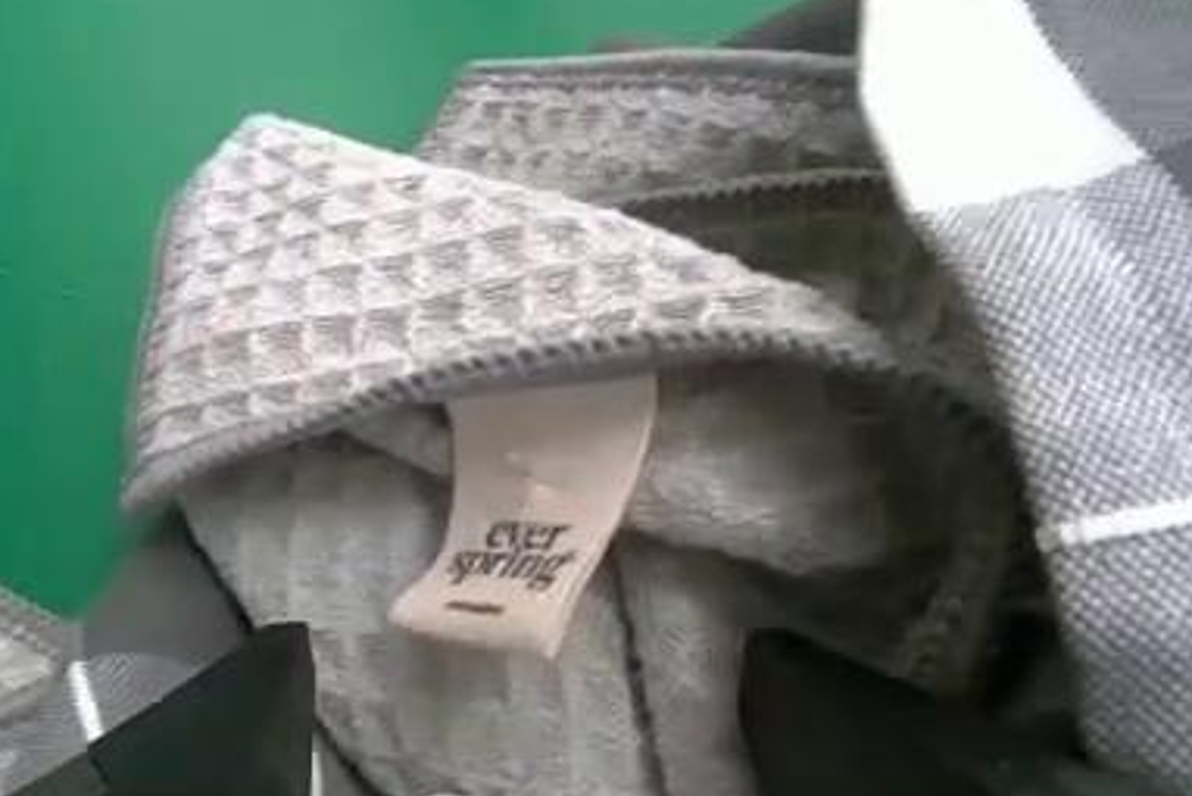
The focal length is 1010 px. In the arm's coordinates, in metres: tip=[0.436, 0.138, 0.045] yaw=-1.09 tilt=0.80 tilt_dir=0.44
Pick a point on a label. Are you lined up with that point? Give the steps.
Label: pixel (525, 522)
Spot straight below the gripper: (542, 675)
Error right in the image ≈ -0.003 m
Error up in the image ≈ 0.014 m
Image right, in the arm's axes = (cos(yaw), sin(yaw)) = (cos(-1.09), sin(-1.09)) = (0.462, -0.887)
Image up, in the arm's axes = (-sin(yaw), cos(yaw)) = (0.887, 0.462)
Move = error right × image right + error up × image up = -0.003 × (0.462, -0.887) + 0.014 × (0.887, 0.462) = (0.011, 0.009) m
New position = tip + move = (0.436, 0.138) + (0.011, 0.009) = (0.447, 0.147) m
Distance to move = √(0.011² + 0.009²) = 0.014 m
Lined up (within 0.02 m)? 0.014 < 0.02, so yes
